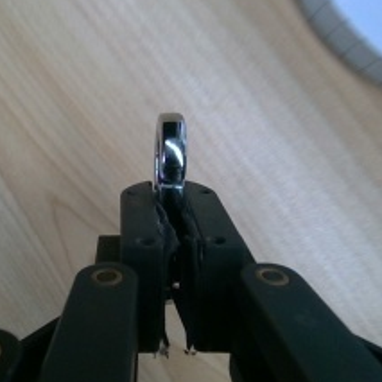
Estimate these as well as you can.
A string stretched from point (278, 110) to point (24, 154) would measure 0.107m.
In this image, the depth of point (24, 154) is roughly 0.153m.
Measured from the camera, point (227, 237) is 0.083m away.
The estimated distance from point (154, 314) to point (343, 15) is 0.140m.
